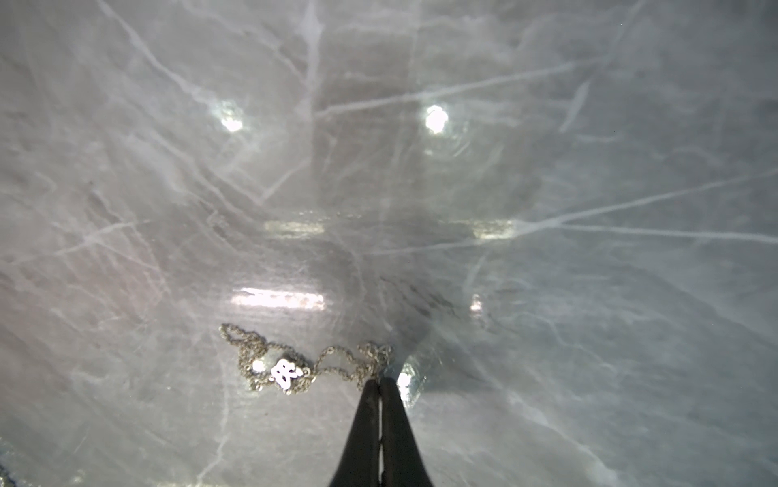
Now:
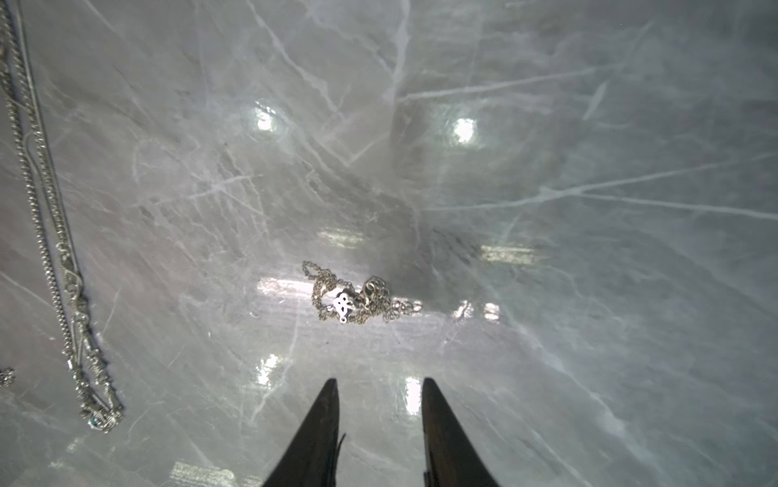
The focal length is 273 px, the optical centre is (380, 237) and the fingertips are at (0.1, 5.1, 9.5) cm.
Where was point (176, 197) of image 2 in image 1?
[39, 255]
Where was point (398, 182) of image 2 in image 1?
[330, 222]
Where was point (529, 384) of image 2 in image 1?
[509, 441]
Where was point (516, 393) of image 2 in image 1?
[494, 452]
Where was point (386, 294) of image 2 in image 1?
[332, 356]
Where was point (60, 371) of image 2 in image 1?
out of view
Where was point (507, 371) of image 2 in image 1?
[483, 429]
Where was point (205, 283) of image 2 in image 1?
[100, 357]
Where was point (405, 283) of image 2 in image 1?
[353, 341]
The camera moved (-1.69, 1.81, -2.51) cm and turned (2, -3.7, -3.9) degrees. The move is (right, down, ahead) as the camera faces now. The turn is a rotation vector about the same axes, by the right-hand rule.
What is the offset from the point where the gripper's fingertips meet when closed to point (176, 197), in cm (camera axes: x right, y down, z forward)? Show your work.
Same point in image 1: (39, 255)
Lens distortion: small
With the camera's turn undone = (39, 255) rotated by (-2, 3.7, 3.9) degrees = (80, 242)
Disparity in x = 80 − 176 = -96 px
Pixels from centre = 80 − 380 = -300 px
Depth = (focal length × move right − pixels from centre × move ahead) ÷ disparity = (273 × (-1.69) − (-300) × (-2.51)) ÷ (-96) = (-461.37 − 753) ÷ (-96) = -1214.37 ÷ (-96) = 12.6 cm
Right of the camera = (x − centre x) × depth ÷ focal length = (176 − 380) × 12.6 ÷ 273 = -9.4 cm
Down from the camera = (y − centre y) × depth ÷ focal length = (197 − 237) × 12.6 ÷ 273 = -1.8 cm
Offset = (right, down, depth) − fingertips = (-9.4, -1.8, 12.6) − (0.1, 5.1, 9.5) = (-9.5, -6.9, 3.1) cm
Would closing now pinch that exact spot? no
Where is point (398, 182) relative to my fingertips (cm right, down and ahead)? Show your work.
Same point in image 1: (330, 222)
Lens distortion: small
With the camera's turn undone = (330, 222) rotated by (-2, 3.7, 3.9) degrees = (349, 229)
Disparity in x = 349 − 398 = -49 px
Pixels from centre = 349 − 380 = -31 px
Depth = (focal length × move right − pixels from centre × move ahead) ÷ disparity = (273 × (-1.69) − (-31) × (-2.51)) ÷ (-49) = (-461.37 − 77.81) ÷ (-49) = -539.18 ÷ (-49) = 11.0 cm
Right of the camera = (x − centre x) × depth ÷ focal length = (398 − 380) × 11.0 ÷ 273 = 0.7 cm
Down from the camera = (y − centre y) × depth ÷ focal length = (182 − 237) × 11.0 ÷ 273 = -2.2 cm
Offset = (right, down, depth) − fingertips = (0.7, -2.2, 11.0) − (0.1, 5.1, 9.5) = (0.6, -7.3, 1.5) cm
Would closing now pinch that exact spot? no
